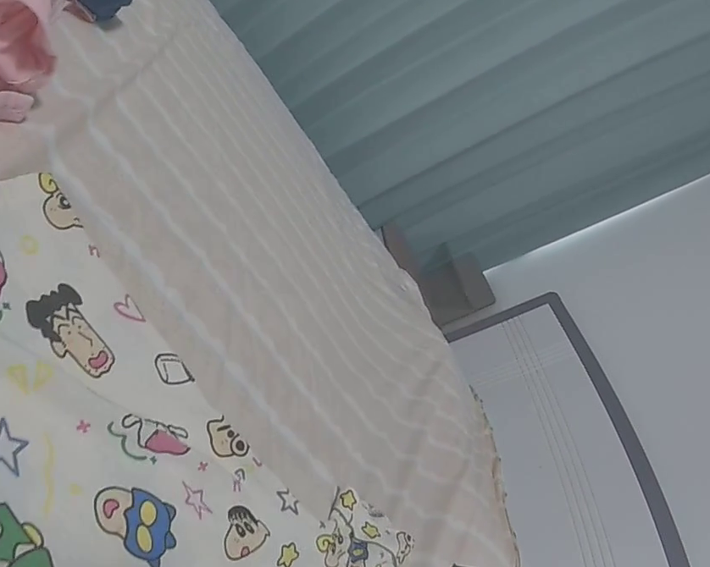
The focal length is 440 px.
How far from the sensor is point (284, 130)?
1.006 m

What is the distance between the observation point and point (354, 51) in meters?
1.357

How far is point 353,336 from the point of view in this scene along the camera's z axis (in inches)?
29.15

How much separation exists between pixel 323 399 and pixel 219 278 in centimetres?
19.8

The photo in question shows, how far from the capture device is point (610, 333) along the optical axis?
1.294 metres

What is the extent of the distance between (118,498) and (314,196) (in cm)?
81.4

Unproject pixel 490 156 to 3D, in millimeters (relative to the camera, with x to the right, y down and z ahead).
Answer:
(490, -452, 1591)

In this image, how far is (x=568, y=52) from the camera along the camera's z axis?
1378 mm

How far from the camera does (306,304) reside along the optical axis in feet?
1.981

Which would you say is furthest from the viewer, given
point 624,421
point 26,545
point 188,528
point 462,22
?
point 462,22

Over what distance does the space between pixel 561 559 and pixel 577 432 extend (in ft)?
1.130

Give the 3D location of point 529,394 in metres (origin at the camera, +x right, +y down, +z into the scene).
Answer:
(0.514, 0.303, 1.250)

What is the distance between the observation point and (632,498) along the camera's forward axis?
87.4cm

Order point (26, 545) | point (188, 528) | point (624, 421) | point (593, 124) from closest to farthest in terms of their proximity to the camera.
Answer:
1. point (26, 545)
2. point (188, 528)
3. point (624, 421)
4. point (593, 124)

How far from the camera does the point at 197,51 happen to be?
2.379 ft

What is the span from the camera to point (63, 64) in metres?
0.337

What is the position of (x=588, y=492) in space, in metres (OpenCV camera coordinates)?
(0.573, 0.458, 0.935)

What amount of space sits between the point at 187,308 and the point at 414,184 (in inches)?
55.29

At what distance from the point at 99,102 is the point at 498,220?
5.250 ft

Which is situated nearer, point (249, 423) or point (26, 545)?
point (26, 545)

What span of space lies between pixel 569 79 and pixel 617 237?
0.591 meters

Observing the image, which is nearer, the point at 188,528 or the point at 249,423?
the point at 188,528
